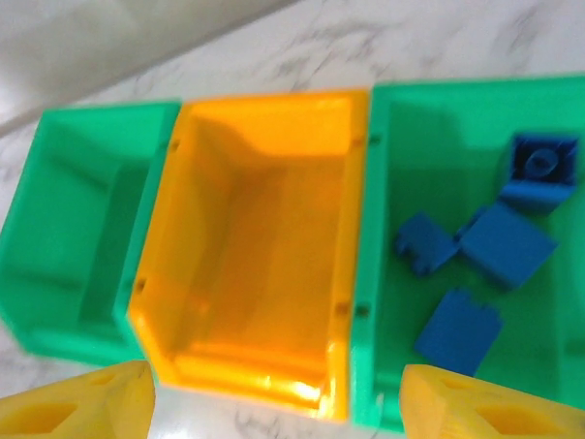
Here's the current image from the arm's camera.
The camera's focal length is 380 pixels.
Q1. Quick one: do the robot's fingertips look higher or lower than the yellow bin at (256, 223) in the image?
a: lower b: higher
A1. a

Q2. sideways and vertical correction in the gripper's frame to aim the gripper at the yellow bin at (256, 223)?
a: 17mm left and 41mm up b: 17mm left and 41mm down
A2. b

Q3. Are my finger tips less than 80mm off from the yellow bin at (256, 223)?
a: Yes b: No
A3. b

